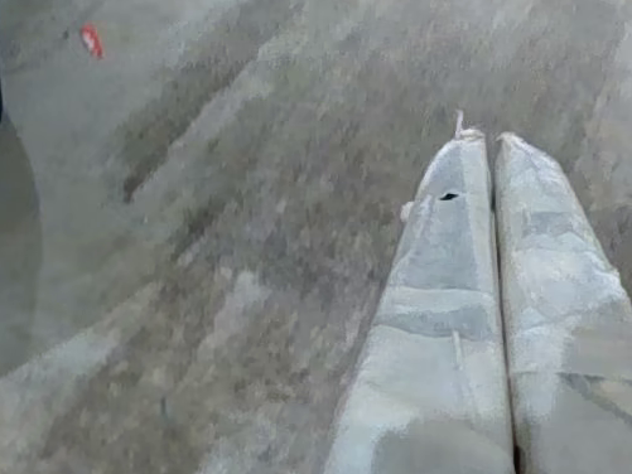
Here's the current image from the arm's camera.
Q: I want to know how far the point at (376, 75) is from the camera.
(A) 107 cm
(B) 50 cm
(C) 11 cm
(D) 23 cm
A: A
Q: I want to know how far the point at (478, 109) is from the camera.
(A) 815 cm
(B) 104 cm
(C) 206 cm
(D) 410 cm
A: B
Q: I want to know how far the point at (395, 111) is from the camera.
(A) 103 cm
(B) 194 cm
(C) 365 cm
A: A
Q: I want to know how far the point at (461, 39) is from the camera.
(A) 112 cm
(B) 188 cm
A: A
